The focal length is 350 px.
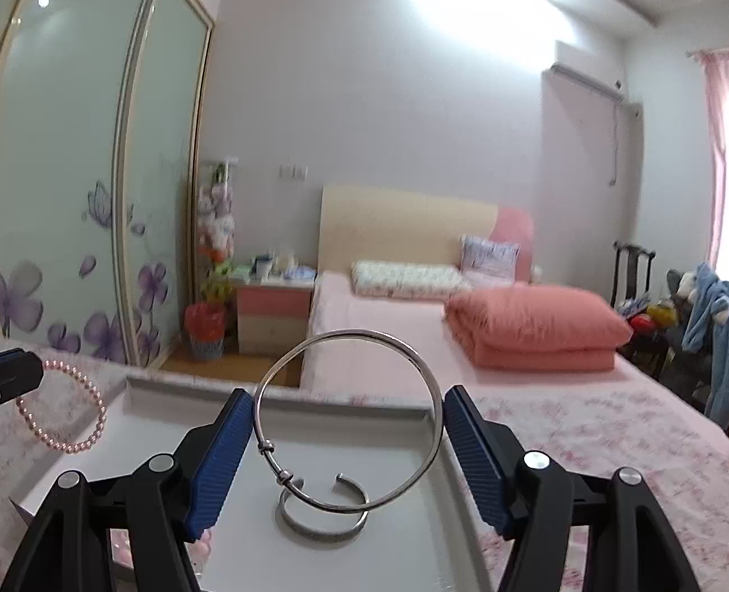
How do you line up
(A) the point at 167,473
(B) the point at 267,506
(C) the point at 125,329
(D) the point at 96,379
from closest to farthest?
(A) the point at 167,473 → (B) the point at 267,506 → (D) the point at 96,379 → (C) the point at 125,329

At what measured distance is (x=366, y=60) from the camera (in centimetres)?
193.9

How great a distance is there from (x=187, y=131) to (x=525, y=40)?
2569 millimetres

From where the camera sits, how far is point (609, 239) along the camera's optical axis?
7.872 ft

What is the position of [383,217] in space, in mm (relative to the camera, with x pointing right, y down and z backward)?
(120, -500, -2168)

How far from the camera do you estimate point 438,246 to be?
7.318ft

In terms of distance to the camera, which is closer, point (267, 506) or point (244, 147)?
point (267, 506)

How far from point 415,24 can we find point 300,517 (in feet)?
8.855

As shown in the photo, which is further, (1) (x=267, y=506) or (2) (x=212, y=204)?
(2) (x=212, y=204)

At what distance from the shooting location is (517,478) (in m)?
0.069

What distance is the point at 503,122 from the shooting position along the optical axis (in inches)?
83.07

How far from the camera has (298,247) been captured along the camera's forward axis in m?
2.231

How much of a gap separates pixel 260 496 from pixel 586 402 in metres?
0.431

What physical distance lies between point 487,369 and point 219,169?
1.834 m

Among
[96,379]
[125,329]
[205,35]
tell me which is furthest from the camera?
[205,35]

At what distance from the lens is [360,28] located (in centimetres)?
186.3

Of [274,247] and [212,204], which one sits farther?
[274,247]

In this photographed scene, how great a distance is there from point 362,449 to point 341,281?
1.759 m

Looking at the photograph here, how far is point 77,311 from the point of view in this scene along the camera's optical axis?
3.337ft

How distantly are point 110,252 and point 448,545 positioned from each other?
5.311 ft

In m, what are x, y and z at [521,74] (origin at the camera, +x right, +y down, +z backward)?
(1.195, -1.659, -2.015)

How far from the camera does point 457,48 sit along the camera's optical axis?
1943 millimetres

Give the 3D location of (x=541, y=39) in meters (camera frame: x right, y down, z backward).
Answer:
(1.438, -2.051, -1.925)
